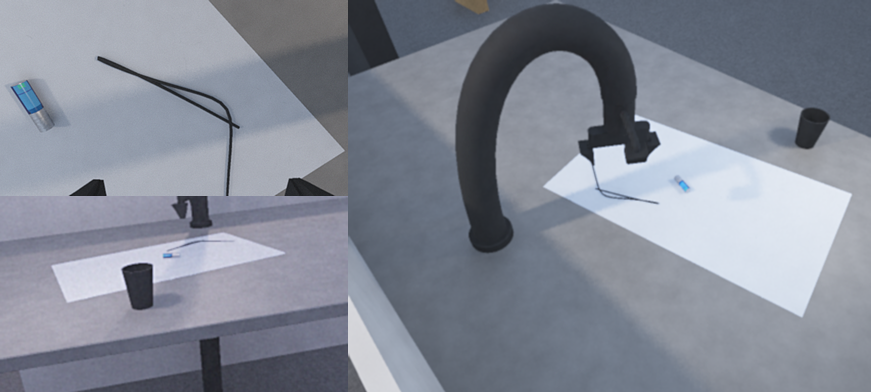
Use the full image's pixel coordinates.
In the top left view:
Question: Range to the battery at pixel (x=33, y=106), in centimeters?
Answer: 20.3cm

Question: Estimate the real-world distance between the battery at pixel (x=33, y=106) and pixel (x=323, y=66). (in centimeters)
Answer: 26.7cm

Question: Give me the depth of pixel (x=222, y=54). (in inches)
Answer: 7.7in

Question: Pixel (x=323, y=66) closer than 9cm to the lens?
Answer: no

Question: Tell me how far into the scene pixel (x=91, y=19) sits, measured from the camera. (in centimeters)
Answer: 18.4cm

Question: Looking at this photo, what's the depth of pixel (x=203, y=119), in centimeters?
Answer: 22.4cm

